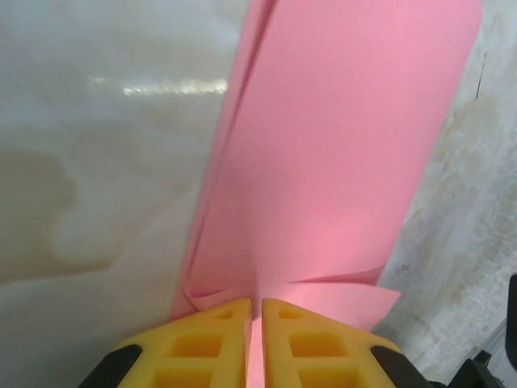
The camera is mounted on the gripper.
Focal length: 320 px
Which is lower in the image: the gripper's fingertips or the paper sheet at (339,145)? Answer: The gripper's fingertips are lower in the image.
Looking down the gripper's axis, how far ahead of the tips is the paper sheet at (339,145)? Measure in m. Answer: Looks like 0.02m.
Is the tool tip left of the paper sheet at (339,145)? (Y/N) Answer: Y.
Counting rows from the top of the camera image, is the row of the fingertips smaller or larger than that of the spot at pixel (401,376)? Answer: The row number is smaller for the fingertips.
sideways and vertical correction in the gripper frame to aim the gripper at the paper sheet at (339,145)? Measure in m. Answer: Move the gripper 0.02m right and 0.04m up.
